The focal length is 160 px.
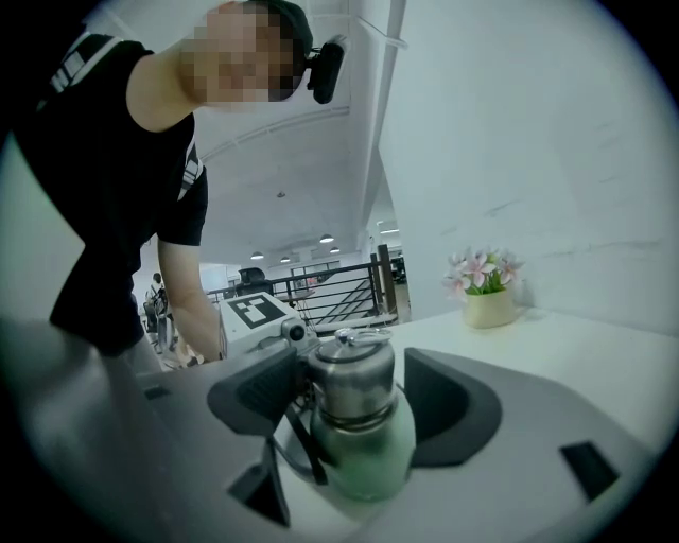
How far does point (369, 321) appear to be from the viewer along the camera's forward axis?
7.802 ft

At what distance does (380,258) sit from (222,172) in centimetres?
343.9

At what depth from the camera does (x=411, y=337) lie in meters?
0.34

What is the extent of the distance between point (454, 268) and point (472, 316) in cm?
12.0

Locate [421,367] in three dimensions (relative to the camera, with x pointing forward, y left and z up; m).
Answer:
(0.068, -0.038, -0.048)

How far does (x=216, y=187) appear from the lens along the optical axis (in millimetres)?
2708

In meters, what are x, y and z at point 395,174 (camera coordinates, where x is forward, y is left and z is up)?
(1.140, -0.406, 0.774)

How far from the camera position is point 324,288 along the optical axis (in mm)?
3120

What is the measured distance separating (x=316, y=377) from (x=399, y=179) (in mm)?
1317

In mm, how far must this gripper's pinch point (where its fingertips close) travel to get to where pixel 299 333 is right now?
70

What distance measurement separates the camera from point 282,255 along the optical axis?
535.5cm

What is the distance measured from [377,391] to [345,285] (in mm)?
3060

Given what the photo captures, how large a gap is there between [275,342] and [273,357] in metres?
0.09

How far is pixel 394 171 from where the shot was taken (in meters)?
1.14

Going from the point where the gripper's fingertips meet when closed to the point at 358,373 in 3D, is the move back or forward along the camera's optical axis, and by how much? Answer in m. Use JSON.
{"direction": "back", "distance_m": 0.034}

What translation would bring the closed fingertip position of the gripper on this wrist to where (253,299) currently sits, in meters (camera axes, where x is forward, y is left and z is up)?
(0.071, 0.104, 0.018)

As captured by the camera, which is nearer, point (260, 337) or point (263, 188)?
point (260, 337)

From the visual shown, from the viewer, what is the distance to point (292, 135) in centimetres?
219.0

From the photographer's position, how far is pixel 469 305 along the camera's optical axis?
30.9 centimetres

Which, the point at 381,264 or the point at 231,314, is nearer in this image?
the point at 231,314

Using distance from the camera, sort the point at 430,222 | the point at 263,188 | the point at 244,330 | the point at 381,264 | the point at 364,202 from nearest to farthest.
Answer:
the point at 244,330 < the point at 430,222 < the point at 381,264 < the point at 364,202 < the point at 263,188

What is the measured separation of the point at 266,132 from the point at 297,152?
82.8cm

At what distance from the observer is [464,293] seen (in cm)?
26.2

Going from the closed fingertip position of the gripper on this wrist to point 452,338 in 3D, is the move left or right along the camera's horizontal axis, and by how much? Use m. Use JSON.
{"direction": "right", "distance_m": 0.236}

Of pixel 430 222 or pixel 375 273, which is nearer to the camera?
pixel 430 222

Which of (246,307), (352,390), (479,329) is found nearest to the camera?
(352,390)

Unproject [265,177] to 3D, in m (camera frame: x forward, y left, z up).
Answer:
(3.017, 1.724, 2.046)
